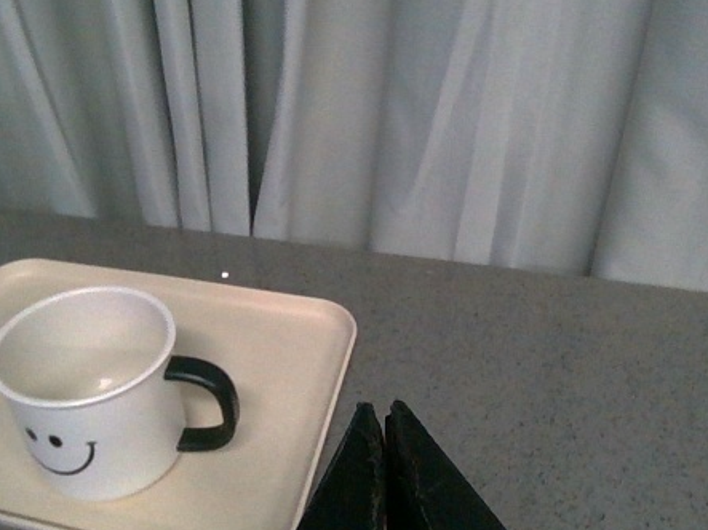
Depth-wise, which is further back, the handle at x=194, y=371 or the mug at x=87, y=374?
The mug.
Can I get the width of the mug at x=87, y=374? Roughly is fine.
0.08 m.
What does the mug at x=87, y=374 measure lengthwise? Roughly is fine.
0.12 m.
